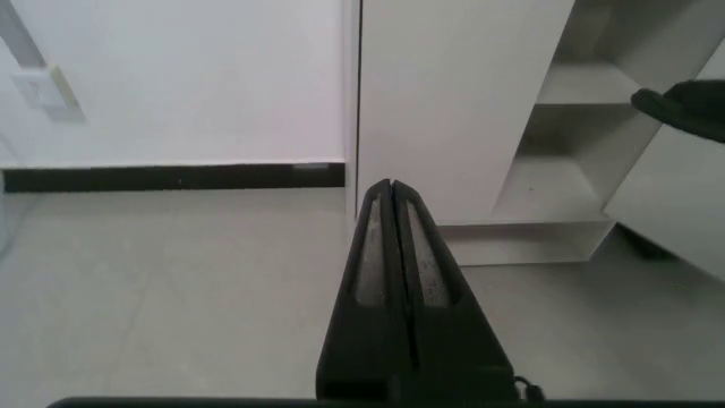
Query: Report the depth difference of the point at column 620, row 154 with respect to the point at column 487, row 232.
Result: About -5.7 inches
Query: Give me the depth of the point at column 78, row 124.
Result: About 30.8 inches
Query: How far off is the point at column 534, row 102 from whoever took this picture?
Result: About 20.6 inches
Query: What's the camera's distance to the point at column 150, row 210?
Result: About 33.9 inches
